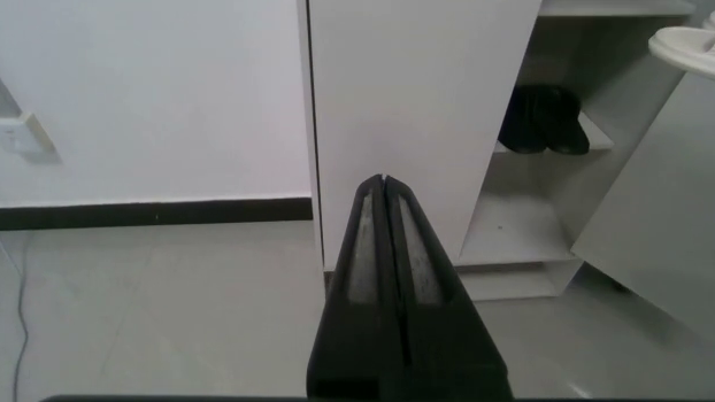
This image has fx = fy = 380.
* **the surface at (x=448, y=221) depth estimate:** 597mm.
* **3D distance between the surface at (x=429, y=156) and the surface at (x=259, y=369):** 486mm.
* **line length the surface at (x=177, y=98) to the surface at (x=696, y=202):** 839mm.
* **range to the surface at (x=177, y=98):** 700mm.
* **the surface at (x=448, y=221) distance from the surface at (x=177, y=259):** 605mm.
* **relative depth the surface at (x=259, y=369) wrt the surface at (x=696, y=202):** 160mm.
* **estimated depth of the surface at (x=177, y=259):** 837mm.
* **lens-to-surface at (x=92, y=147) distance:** 754mm.
